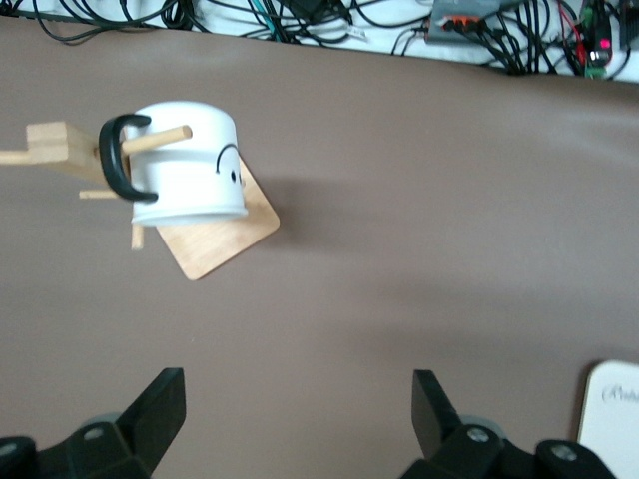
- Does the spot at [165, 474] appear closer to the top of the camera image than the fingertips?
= no
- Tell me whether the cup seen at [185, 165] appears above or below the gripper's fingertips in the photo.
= above
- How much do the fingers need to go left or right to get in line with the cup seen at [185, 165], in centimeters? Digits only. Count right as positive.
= -9.4
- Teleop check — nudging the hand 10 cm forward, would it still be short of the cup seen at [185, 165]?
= yes
